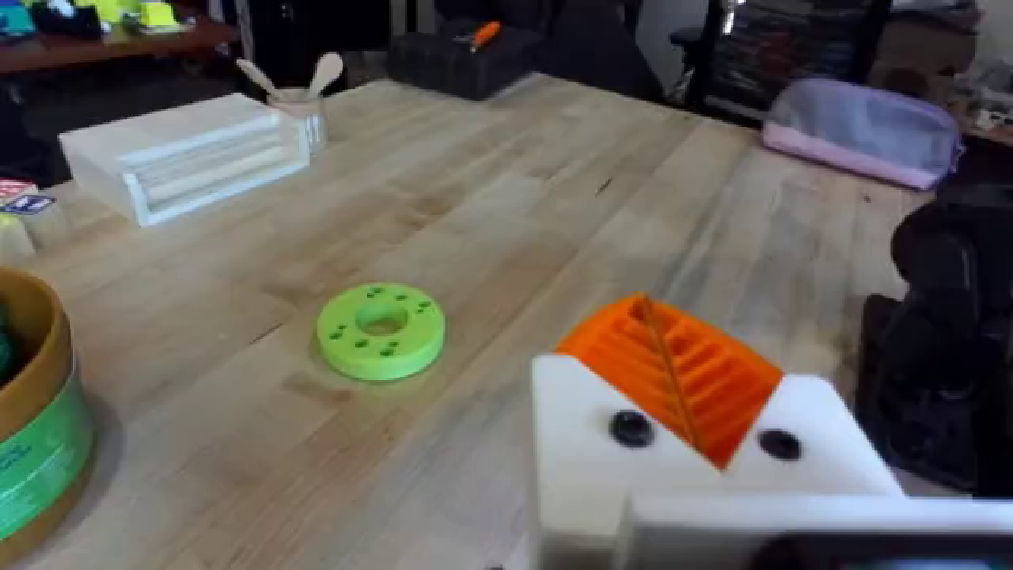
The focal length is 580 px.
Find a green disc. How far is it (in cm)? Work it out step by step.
Position in the image: (382, 325)
Edges: (315, 332), (443, 332)
Size in pixels = 443 - 315 = 128 px
Actual size ≈ 8.7 cm
Depth = focal length × actual size / size in pixels = 580 × 8.7 / 128 = 39.4 cm
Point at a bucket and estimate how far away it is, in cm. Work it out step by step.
Position in the image: (48, 428)
Edges: (47, 285), (47, 537)
Size in pixels = 537 - 285 = 252 px
Actual size ≈ 12.1 cm
Depth = focal length × actual size / size in pixels = 580 × 12.1 / 252 = 27.8 cm
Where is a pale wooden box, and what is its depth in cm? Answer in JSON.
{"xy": [174, 159], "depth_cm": 53.0}
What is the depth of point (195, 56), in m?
3.187
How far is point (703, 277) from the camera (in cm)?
52.6
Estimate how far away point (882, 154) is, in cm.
74.7
